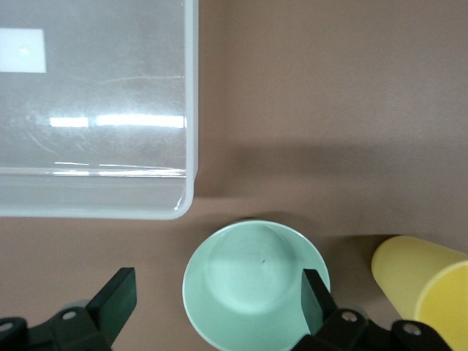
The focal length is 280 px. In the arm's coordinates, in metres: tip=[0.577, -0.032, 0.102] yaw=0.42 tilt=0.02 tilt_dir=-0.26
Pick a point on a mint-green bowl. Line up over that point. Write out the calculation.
Mint-green bowl: at (252, 282)
Where the gripper would land: (223, 235)
Gap right in the picture: about 0.026 m
Gap up in the picture: about -0.049 m
Picture right, in the arm's axes = (cos(yaw), sin(yaw)) = (cos(0.42), sin(0.42)) = (0.913, 0.408)
Picture up, in the arm's axes = (-sin(yaw), cos(yaw)) = (-0.408, 0.913)
Move = gap right * picture right + gap up * picture up = 0.026 * (0.913, 0.408) + (-0.049) * (-0.408, 0.913) = (0.044, -0.034) m
Goal = tip + move = (0.577, -0.032) + (0.044, -0.034) = (0.621, -0.066) m
Distance to move = sqrt(0.044^2 + (-0.034)^2) = 0.056 m
Lined up before the move (within 0.02 m)? 0.056 >= 0.02, so no
